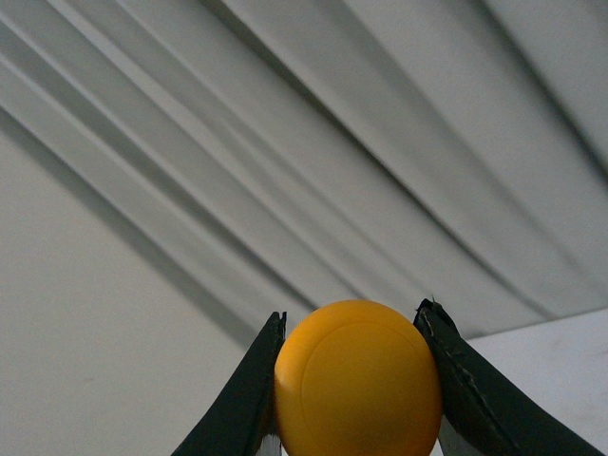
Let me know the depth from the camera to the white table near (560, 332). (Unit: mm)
Approx. 496 mm
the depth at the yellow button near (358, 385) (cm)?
Approx. 7.4 cm
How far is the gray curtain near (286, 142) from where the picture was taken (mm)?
Approx. 499 mm
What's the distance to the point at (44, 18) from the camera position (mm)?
Approx. 568 mm
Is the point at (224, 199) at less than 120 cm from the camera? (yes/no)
Yes
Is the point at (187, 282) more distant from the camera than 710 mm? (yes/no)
Yes
